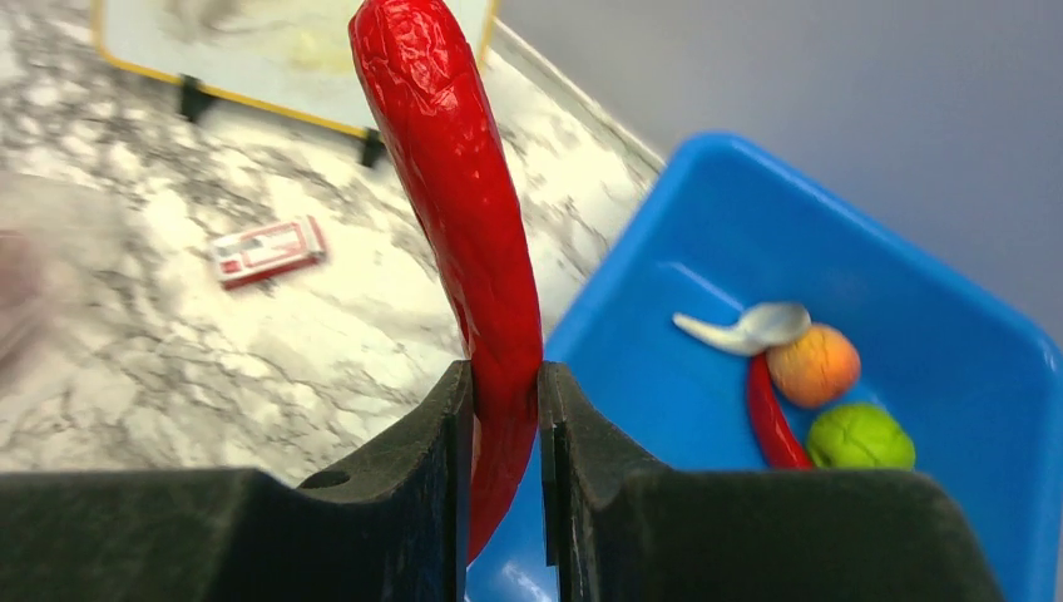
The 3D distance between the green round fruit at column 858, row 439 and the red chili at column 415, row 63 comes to 0.40m.
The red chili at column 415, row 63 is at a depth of 0.11m.
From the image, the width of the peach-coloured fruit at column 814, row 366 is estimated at 0.06m.
